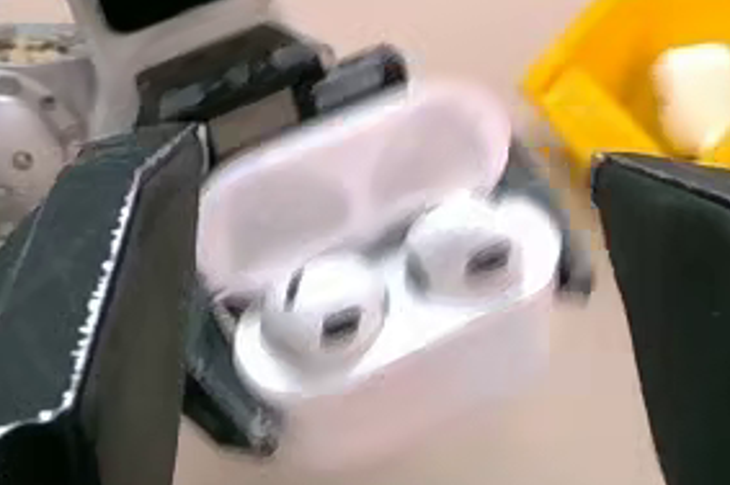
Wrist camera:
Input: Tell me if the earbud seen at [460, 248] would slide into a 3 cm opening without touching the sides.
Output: Yes.
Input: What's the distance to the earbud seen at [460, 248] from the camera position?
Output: Approximately 174 mm.
